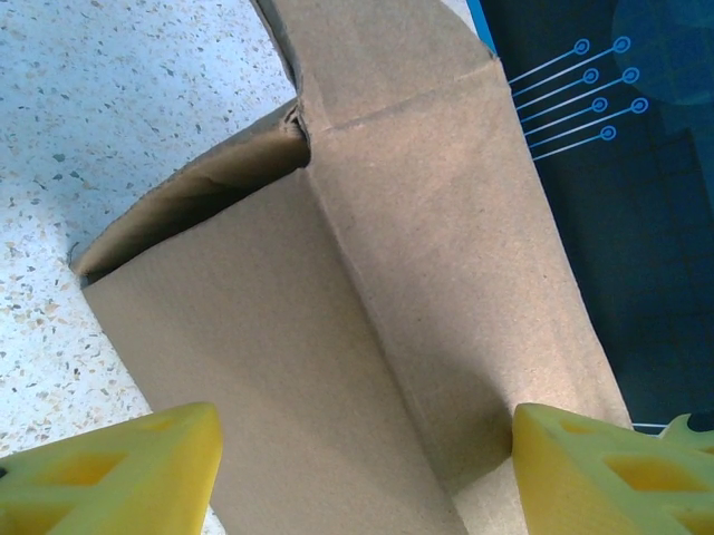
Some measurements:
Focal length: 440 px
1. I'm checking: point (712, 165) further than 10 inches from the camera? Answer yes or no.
Yes
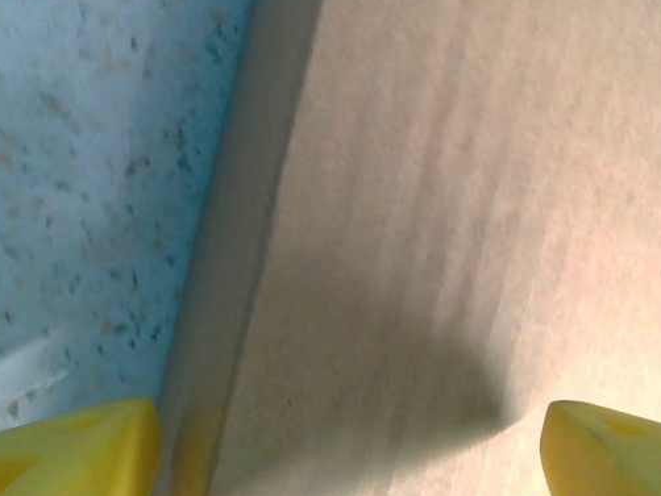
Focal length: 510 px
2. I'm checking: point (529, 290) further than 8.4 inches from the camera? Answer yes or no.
No
